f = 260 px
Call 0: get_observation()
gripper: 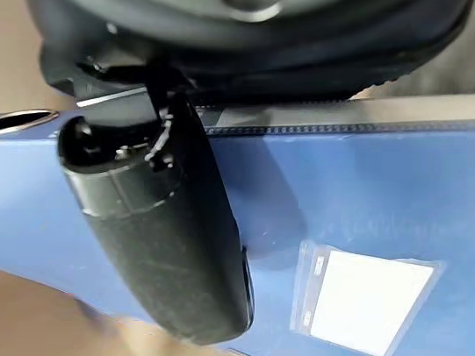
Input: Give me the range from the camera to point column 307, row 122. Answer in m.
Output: about 0.086 m
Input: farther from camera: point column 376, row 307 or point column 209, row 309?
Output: point column 376, row 307
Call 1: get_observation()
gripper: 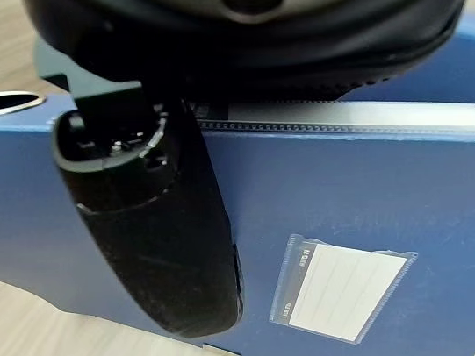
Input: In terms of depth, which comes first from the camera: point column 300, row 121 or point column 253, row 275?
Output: point column 300, row 121
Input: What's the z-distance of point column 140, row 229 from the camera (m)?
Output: about 0.067 m
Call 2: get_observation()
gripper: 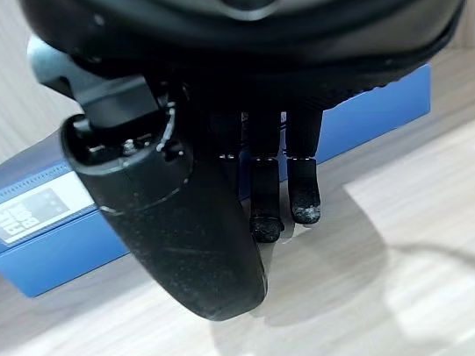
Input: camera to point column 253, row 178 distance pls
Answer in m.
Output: about 0.140 m
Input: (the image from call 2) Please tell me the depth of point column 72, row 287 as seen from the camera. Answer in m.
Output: about 0.175 m
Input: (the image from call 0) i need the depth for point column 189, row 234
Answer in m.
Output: about 0.067 m
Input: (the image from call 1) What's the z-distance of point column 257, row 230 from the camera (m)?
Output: about 0.098 m
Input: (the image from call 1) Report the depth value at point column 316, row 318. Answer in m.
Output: about 0.139 m
